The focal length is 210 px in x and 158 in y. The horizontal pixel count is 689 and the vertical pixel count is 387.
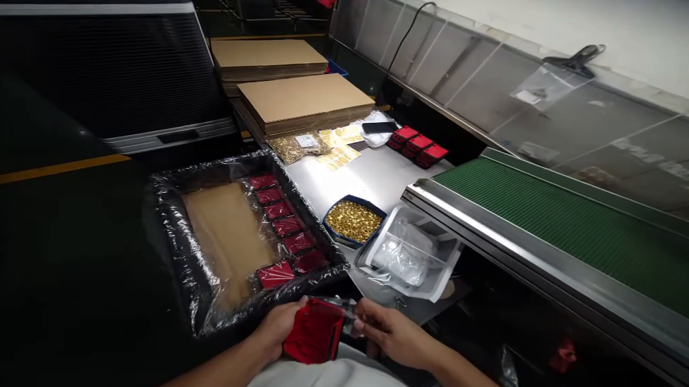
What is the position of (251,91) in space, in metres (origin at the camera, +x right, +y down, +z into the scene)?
(-2.265, -3.297, 4.716)

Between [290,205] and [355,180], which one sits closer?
[290,205]

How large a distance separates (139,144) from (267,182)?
0.836m

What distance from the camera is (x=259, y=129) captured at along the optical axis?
2.528 ft

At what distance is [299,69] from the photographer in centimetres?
94.6

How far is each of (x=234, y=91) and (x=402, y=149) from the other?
0.829 meters

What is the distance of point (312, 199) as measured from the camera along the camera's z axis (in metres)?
0.789

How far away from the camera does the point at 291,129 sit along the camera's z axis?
2.671ft

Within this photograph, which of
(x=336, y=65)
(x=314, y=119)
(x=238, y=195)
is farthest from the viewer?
(x=336, y=65)

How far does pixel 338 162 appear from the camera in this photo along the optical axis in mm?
861

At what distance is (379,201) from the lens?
82.3 cm

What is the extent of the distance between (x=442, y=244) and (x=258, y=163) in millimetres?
693

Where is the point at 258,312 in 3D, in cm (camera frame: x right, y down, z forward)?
(-18.5, 33.7, 46.2)

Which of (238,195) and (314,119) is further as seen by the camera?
(314,119)

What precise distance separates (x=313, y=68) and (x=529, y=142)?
0.965 metres

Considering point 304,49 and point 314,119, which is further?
point 304,49

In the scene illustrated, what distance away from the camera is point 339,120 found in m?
0.881

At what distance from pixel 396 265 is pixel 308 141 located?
2.071ft

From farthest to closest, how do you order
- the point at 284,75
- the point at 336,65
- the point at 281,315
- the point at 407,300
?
the point at 336,65 → the point at 284,75 → the point at 407,300 → the point at 281,315

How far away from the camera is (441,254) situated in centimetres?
69.3

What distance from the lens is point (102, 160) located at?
1054 mm

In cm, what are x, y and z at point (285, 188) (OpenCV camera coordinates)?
(-19.2, -2.3, 66.7)

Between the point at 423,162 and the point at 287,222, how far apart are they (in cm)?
63.0
